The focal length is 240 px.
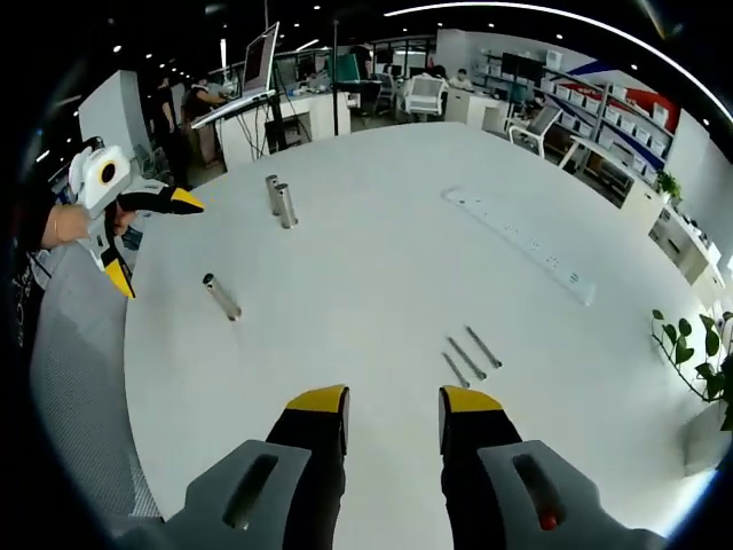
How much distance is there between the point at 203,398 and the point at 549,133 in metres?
5.383

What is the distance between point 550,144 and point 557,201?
4686 mm

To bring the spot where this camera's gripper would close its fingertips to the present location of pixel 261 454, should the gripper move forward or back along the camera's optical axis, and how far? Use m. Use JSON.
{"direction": "back", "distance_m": 0.073}

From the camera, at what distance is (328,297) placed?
9.89 inches

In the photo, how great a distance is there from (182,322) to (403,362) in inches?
10.37

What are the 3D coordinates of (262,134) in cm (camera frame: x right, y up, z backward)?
(-96.4, 117.2, -152.6)

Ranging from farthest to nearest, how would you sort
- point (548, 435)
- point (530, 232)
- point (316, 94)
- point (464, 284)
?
point (316, 94), point (530, 232), point (464, 284), point (548, 435)

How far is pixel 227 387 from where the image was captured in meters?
0.178

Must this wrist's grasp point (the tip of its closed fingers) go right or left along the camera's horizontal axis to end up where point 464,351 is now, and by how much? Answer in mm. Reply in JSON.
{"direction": "right", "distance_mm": 73}

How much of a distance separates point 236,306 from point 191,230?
249 millimetres

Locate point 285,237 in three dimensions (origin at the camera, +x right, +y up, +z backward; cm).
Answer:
(-13.4, 5.9, -31.4)

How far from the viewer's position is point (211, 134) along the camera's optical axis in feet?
7.590

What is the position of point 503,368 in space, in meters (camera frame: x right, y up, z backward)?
(0.114, -0.083, -0.199)

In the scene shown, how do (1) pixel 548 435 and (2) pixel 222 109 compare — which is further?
(2) pixel 222 109

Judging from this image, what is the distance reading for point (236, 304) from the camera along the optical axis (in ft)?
0.790

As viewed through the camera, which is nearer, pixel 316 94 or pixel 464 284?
pixel 464 284

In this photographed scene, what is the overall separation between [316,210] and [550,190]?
537 mm

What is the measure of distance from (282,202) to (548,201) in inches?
20.41

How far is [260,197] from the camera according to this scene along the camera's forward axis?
392mm

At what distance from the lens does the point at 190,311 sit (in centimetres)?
22.9

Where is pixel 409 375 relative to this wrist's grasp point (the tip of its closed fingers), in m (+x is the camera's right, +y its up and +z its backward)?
(0.019, -0.020, -0.073)

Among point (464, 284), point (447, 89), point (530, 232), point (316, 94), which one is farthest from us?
point (447, 89)

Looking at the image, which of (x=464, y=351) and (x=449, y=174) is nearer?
(x=464, y=351)

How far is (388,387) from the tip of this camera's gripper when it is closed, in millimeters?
71

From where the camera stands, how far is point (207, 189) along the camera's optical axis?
1.448 feet

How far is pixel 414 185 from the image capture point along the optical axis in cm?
41.5

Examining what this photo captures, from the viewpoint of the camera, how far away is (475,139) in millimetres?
677
